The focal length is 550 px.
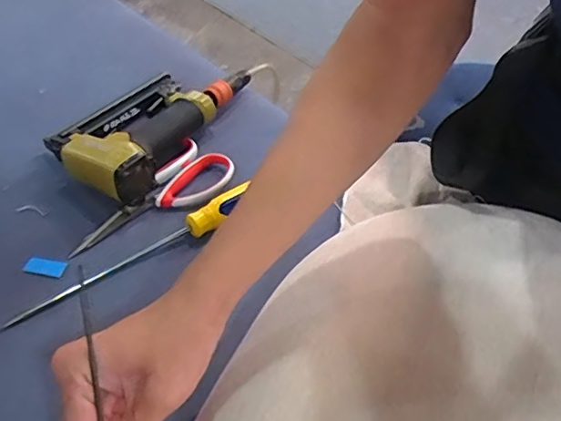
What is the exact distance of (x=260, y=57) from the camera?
2.260 meters

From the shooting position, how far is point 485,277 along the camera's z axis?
0.432 metres

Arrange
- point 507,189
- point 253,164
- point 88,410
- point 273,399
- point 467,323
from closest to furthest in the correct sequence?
point 88,410, point 273,399, point 467,323, point 507,189, point 253,164

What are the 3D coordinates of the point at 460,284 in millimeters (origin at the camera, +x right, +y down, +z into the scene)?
(140, 58, 425)

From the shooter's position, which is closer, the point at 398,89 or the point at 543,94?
the point at 398,89

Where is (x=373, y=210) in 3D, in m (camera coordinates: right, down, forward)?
(0.099, 0.000, 0.581)

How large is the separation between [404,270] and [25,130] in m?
0.462

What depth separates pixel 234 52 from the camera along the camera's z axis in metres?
2.240

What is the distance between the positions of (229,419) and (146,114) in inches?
15.66

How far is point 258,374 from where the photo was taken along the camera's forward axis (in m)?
0.371

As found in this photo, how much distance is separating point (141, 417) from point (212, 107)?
0.401 meters

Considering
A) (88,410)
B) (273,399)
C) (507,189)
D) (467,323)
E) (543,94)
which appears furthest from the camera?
(507,189)

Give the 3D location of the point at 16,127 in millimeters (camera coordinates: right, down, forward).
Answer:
(-308, -97, 636)

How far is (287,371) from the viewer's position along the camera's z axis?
1.212ft

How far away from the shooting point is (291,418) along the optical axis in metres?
0.346

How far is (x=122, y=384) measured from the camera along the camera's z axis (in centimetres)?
31.4

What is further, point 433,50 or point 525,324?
point 525,324

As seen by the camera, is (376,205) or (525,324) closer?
(525,324)

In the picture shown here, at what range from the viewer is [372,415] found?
0.350 metres

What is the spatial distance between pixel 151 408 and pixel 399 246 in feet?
0.779

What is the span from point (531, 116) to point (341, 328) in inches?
10.47

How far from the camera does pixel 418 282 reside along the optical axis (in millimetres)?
425
